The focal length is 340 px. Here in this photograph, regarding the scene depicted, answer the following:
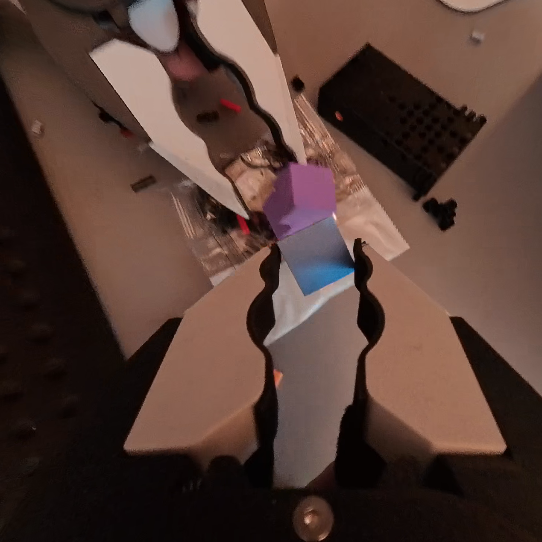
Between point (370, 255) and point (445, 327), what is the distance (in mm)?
41

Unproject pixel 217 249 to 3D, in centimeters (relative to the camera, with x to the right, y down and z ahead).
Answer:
(-3.3, -1.4, 23.4)

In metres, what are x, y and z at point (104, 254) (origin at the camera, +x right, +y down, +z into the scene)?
(-0.106, -0.010, 0.244)

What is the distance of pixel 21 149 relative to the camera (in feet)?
0.840

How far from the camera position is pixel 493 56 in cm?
27.2

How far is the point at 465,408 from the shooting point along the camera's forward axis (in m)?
0.064

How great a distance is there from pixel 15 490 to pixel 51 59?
29.1 cm

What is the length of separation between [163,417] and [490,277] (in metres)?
0.232

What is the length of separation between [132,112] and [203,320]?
130mm

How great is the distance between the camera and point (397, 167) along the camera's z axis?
0.240 metres

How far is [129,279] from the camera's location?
238 mm

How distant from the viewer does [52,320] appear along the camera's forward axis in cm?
21.3

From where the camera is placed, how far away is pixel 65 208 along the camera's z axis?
0.837 feet

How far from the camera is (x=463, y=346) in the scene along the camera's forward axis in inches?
3.06

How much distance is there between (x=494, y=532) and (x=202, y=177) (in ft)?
0.619

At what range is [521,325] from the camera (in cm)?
21.0

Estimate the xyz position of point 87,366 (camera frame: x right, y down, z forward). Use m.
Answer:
(-0.099, 0.053, 0.205)
